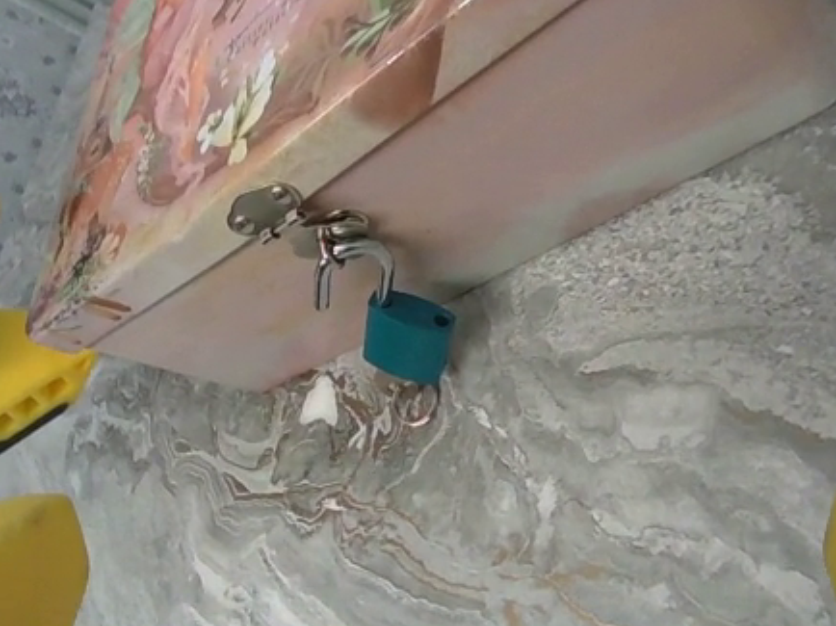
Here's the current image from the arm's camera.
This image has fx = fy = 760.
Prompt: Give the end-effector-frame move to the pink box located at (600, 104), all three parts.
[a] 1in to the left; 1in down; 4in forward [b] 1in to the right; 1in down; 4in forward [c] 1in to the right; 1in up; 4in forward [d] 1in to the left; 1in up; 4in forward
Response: c

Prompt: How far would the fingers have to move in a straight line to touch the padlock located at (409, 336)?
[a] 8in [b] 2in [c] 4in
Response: c

